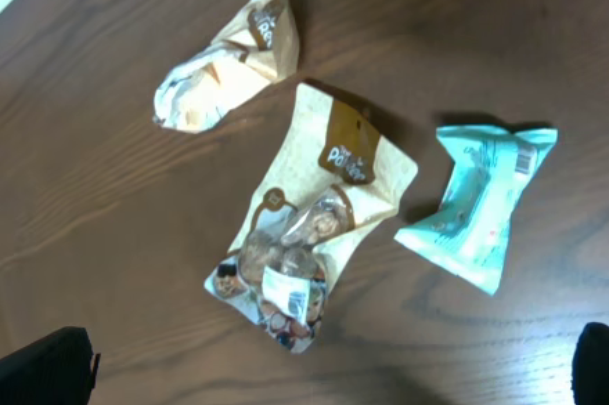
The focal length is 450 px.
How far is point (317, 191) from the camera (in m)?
0.413
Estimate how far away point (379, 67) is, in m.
0.398
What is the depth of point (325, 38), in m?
0.420
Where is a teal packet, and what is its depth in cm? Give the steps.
Position in the image: (460, 238)
Edge pixels: (443, 268), (499, 128)
Span in pixels = √((499 - 443)² + (268 - 128)²) = 151 px
Real span ≈ 11.3 cm
Depth = focal length · real span / span in pixels = 450 · 11.3 / 151 = 33.7 cm
